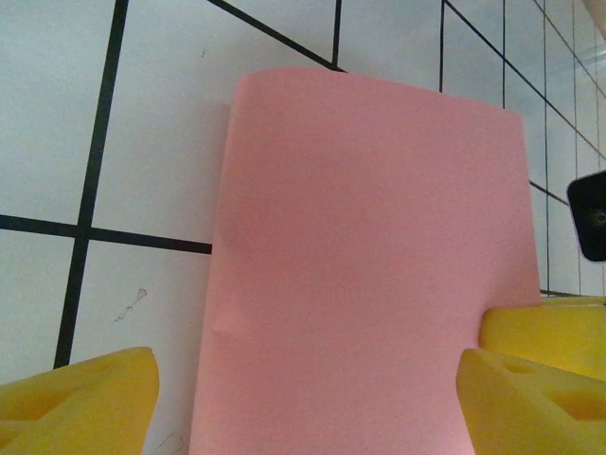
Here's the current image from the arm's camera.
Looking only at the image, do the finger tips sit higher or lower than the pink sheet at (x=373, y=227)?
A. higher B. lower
B
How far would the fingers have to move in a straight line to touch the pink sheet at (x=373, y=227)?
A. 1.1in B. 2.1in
B
